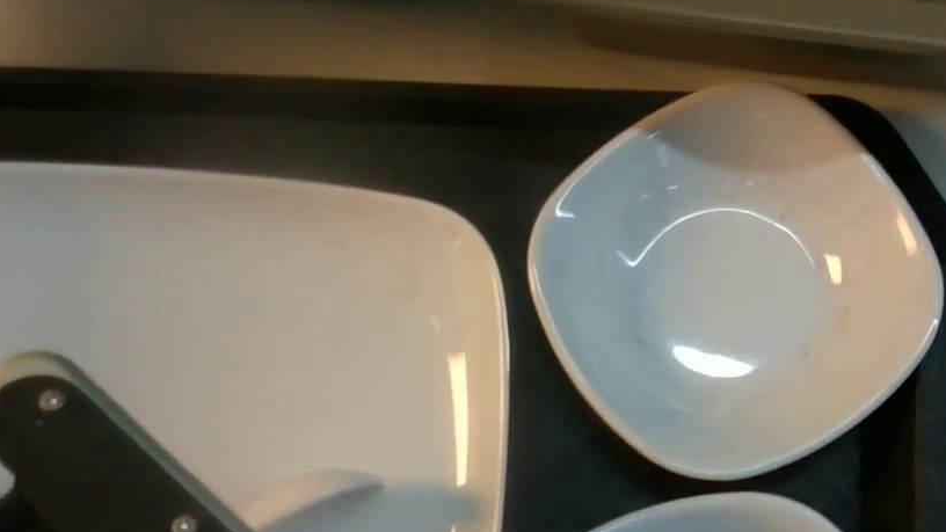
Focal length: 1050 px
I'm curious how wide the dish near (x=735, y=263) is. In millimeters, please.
128 mm.
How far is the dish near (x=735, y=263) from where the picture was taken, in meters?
0.387 m.
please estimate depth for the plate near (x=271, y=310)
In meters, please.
0.386 m.
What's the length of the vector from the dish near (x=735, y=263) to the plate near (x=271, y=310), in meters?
0.171 m.
